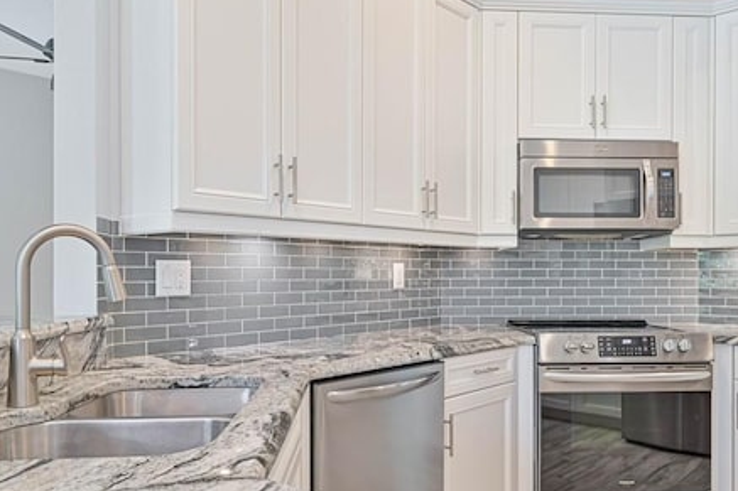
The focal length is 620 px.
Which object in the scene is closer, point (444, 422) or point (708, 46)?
point (444, 422)

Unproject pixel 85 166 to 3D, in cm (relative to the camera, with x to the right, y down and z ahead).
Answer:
(-84, -23, 192)

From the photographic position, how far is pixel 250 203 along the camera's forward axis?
1.99 metres

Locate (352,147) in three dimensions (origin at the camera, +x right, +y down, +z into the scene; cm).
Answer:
(-6, -36, 234)

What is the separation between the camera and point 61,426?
1.25 m

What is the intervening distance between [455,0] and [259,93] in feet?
4.11

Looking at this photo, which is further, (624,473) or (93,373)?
(624,473)

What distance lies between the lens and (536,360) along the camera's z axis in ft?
8.44

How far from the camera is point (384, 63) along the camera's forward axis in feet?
8.18

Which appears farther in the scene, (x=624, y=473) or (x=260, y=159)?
(x=624, y=473)

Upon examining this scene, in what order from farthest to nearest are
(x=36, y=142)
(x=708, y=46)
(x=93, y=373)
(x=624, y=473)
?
(x=36, y=142)
(x=708, y=46)
(x=624, y=473)
(x=93, y=373)

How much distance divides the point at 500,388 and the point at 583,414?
37cm

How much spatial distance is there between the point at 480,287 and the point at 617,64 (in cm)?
127

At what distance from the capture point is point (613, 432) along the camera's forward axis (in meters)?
2.49

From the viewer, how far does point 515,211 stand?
290 cm

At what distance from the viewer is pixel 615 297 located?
3193 millimetres

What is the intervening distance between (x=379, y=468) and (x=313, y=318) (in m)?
0.80

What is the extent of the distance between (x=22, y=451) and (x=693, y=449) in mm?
2492

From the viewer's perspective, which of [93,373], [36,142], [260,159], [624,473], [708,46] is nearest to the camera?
[93,373]

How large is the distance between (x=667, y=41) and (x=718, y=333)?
1411 mm

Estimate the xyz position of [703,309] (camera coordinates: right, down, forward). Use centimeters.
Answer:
(177, 34, 314)

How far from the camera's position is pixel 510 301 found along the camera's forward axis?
10.5 ft

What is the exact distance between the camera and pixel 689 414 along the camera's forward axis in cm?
251
